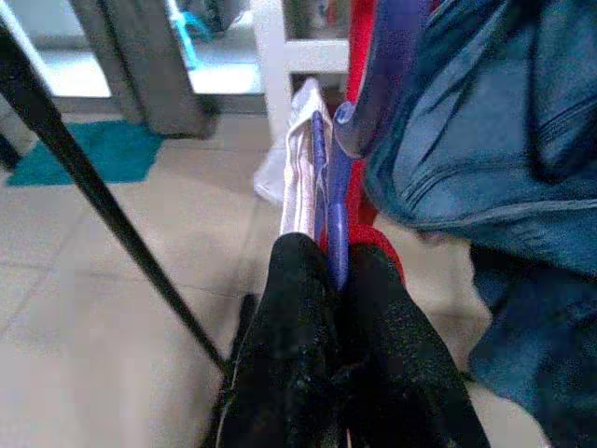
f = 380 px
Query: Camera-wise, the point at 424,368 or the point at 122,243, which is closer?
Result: The point at 424,368.
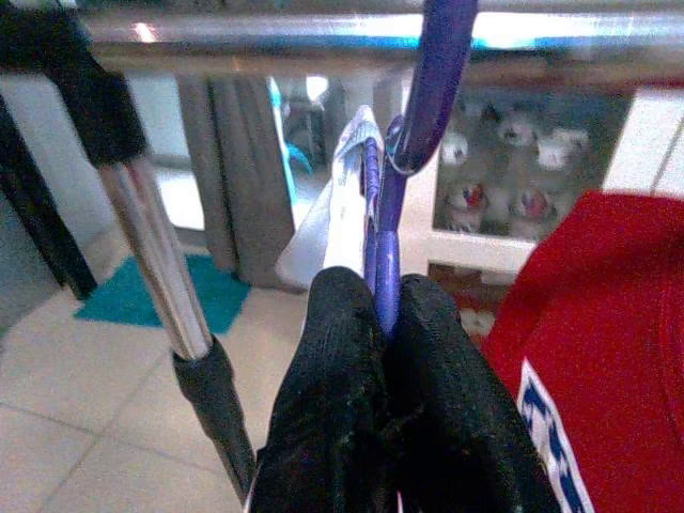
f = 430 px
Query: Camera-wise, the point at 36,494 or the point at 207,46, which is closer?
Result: The point at 207,46.
